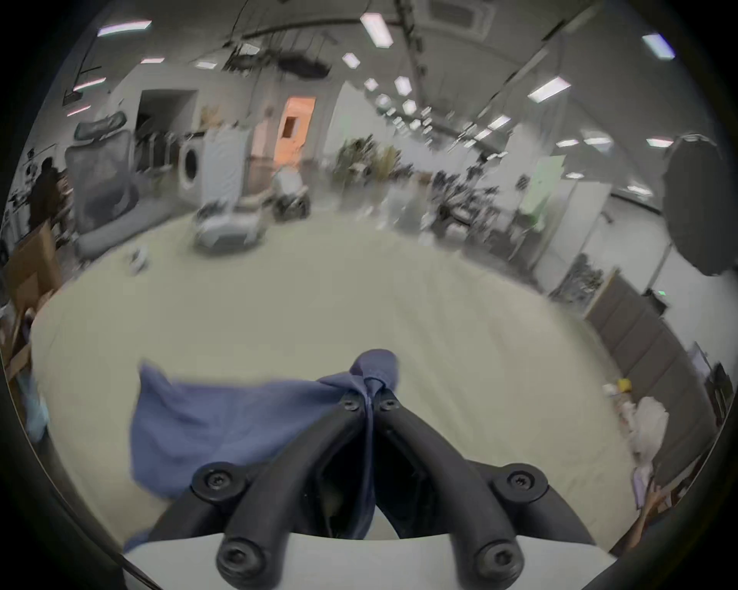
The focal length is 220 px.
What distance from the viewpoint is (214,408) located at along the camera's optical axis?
191mm

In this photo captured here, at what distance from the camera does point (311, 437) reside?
0.07 metres

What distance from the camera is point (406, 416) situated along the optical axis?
0.257ft

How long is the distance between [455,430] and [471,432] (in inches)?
1.19

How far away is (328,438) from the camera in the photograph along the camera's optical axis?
6.7 cm

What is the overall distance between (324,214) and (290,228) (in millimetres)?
260

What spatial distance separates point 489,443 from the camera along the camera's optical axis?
265 millimetres

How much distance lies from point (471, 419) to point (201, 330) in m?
0.48

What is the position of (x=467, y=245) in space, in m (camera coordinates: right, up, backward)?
(1.576, 0.805, -3.236)

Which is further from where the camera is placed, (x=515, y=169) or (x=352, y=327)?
(x=515, y=169)

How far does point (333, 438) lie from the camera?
6.8cm

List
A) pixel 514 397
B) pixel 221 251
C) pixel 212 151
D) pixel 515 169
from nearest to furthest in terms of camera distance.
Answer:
pixel 514 397 < pixel 221 251 < pixel 212 151 < pixel 515 169

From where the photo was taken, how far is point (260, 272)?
0.46 metres

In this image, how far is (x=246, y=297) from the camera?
390mm

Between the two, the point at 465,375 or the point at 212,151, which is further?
the point at 212,151

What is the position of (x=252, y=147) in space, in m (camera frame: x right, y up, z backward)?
(-3.661, 4.653, -5.158)

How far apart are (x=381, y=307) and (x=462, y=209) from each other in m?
4.01

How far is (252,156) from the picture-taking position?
535.5cm

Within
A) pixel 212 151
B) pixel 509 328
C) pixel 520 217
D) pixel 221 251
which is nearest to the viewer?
pixel 221 251

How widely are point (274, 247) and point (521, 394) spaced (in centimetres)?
71.8

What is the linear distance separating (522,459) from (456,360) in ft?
0.79

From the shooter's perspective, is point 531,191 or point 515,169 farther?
point 515,169

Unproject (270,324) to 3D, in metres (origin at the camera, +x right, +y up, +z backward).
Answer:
(-0.175, -0.050, -0.356)
